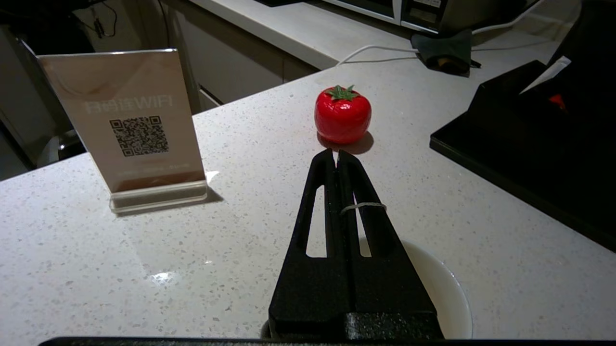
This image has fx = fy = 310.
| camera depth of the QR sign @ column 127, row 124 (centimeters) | 28.9 |
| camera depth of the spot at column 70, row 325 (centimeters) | 24.6 |
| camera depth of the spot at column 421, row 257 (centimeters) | 20.4 |
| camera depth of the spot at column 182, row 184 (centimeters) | 35.0 |
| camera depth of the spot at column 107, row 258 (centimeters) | 28.9 |
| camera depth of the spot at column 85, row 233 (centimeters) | 30.6 |
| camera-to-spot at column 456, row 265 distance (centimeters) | 30.4 |
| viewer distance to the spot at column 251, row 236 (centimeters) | 31.7 |
